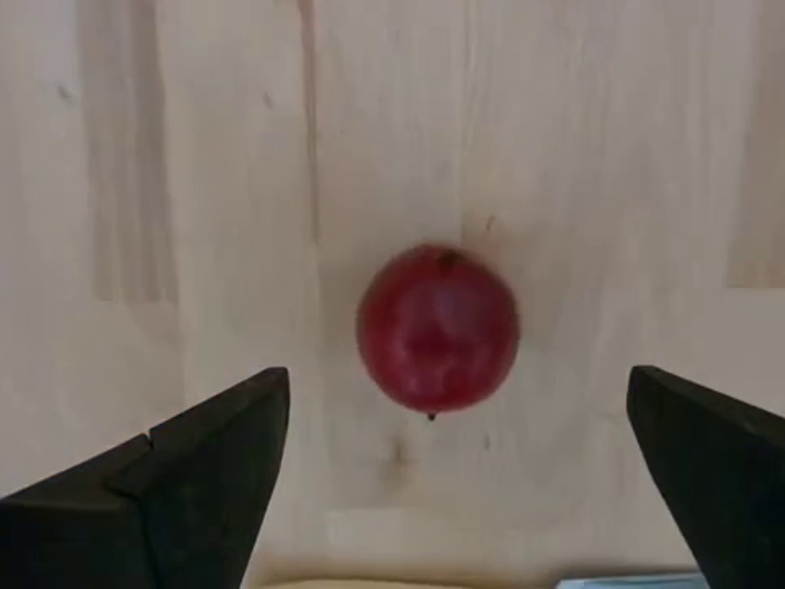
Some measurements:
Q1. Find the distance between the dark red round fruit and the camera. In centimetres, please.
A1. 14.4 cm.

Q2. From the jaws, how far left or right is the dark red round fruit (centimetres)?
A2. Left 0.2 cm.

